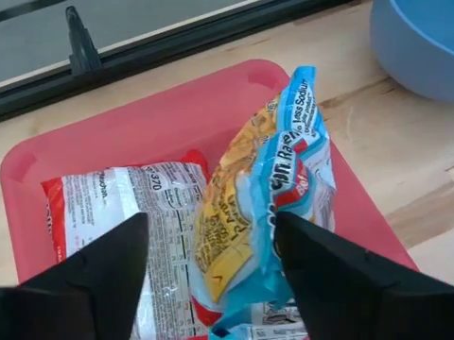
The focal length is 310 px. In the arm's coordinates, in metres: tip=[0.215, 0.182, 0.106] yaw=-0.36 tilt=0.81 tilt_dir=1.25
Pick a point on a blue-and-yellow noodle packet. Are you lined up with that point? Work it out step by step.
Blue-and-yellow noodle packet: at (268, 202)
Spot straight below the gripper: (216, 232)
Gap right in the picture ≈ 0.016 m
Gap up in the picture ≈ 0.005 m
Picture right, in the arm's axes = (cos(yaw), sin(yaw)) = (cos(-0.36), sin(-0.36)) = (0.936, -0.352)
Picture up, in the arm's axes = (-sin(yaw), cos(yaw)) = (0.352, 0.936)
Move = gap right * picture right + gap up * picture up = 0.016 * (0.936, -0.352) + 0.005 * (0.352, 0.936) = (0.017, -0.001) m
Goal = tip + move = (0.215, 0.182) + (0.017, -0.001) = (0.232, 0.181) m
Distance to move = sqrt(0.017^2 + (-0.001)^2) = 0.017 m
Lined up (within 0.02 m)? 0.017 < 0.02, so yes
